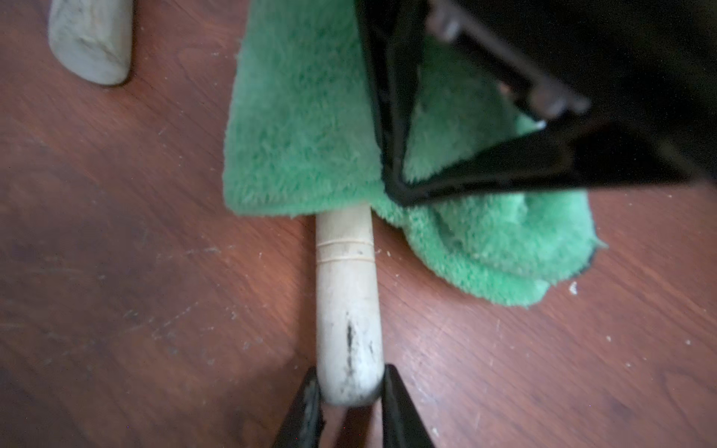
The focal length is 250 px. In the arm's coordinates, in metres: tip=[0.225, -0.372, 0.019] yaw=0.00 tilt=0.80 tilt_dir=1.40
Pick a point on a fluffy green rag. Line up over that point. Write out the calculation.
Fluffy green rag: at (303, 127)
Spot straight below the gripper: (353, 373)
Error right in the image ~ -0.022 m
Error up in the image ~ 0.072 m
Image right, in the arm's axes = (cos(yaw), sin(yaw)) = (cos(0.00), sin(0.00)) = (1.000, 0.000)
Image up, in the arm's axes = (-sin(yaw), cos(yaw)) = (0.000, 1.000)
Move = error right * image right + error up * image up = -0.022 * (1.000, 0.000) + 0.072 * (0.000, 1.000) = (-0.022, 0.072) m
New position = tip + move = (0.225, -0.372) + (-0.022, 0.072) = (0.203, -0.300) m
Distance to move = sqrt((-0.022)**2 + 0.072**2) = 0.075 m
Lined up before moving (within 0.02 m)? 0.075 >= 0.02, so no
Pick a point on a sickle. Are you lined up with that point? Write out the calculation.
Sickle: at (346, 303)
Spot straight below the gripper: (353, 373)
Error right in the image ~ -0.005 m
Error up in the image ~ 0.023 m
Image right, in the arm's axes = (cos(yaw), sin(yaw)) = (cos(0.00), sin(0.00)) = (1.000, 0.000)
Image up, in the arm's axes = (-sin(yaw), cos(yaw)) = (0.000, 1.000)
Move = error right * image right + error up * image up = -0.005 * (1.000, 0.000) + 0.023 * (0.000, 1.000) = (-0.005, 0.023) m
New position = tip + move = (0.225, -0.372) + (-0.005, 0.023) = (0.220, -0.349) m
Distance to move = sqrt((-0.005)**2 + 0.023**2) = 0.024 m
Lined up (within 0.02 m)? 0.024 >= 0.02, so no
